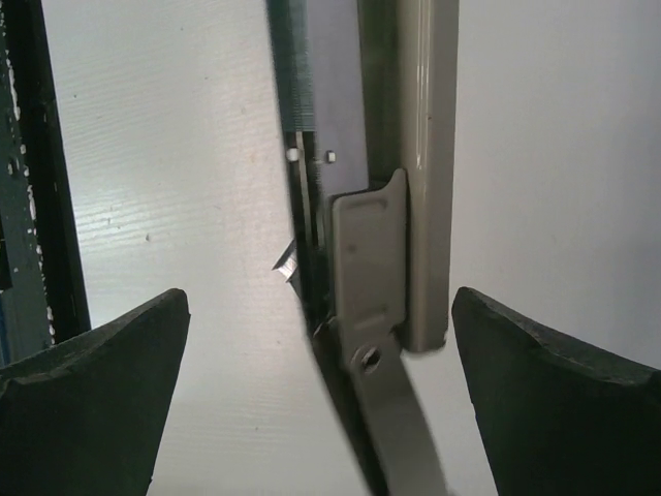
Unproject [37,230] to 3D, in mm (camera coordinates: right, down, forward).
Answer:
(-237, -14, 354)

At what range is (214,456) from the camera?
31.7cm

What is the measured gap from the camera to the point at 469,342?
0.134 metres

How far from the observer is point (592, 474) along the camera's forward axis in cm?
7.4

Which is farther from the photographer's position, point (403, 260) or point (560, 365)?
point (403, 260)

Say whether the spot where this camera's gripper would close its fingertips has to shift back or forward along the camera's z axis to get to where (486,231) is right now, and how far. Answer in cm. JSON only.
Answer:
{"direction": "forward", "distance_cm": 9.0}

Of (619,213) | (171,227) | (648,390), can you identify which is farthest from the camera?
(171,227)

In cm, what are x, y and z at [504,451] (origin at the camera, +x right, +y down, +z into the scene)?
(4.3, 5.0, 10.9)

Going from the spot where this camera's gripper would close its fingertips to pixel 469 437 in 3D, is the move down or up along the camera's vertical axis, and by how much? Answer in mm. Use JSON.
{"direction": "down", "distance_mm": 91}

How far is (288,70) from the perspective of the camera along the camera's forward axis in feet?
0.300

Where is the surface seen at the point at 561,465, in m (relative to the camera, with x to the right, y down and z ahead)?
(0.044, 0.041, 0.084)

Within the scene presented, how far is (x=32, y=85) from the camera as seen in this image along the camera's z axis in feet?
1.120

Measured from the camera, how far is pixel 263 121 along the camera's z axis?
277 millimetres

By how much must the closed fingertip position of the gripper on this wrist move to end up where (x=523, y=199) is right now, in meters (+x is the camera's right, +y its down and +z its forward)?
(0.104, -0.042, 0.083)

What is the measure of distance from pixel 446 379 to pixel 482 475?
0.059m

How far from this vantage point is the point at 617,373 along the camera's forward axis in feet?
0.261

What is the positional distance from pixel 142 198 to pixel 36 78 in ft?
0.451

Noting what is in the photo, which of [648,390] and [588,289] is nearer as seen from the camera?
[648,390]

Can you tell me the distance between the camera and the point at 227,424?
1.017 feet

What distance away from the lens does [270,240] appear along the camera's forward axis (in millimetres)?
284

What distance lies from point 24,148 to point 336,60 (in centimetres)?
36.0

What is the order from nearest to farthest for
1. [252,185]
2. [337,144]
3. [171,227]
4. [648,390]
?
1. [648,390]
2. [337,144]
3. [252,185]
4. [171,227]

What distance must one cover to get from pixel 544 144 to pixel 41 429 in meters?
0.235

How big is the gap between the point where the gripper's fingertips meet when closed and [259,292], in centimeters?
14.8

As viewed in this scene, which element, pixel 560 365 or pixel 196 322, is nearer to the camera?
pixel 560 365

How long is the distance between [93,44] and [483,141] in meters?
0.280

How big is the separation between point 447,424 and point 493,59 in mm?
202
